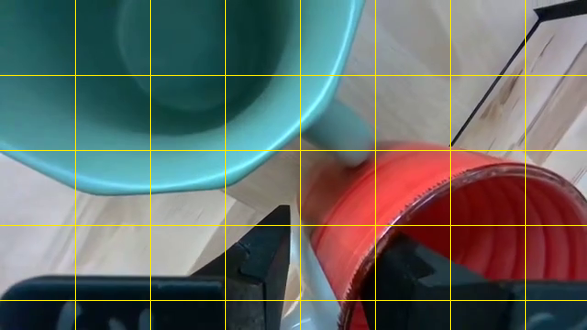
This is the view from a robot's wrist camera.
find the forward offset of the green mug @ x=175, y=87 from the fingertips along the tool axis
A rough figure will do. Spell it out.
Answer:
sixty-two millimetres
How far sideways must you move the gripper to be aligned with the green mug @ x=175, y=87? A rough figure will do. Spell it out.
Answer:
left: seventy-three millimetres
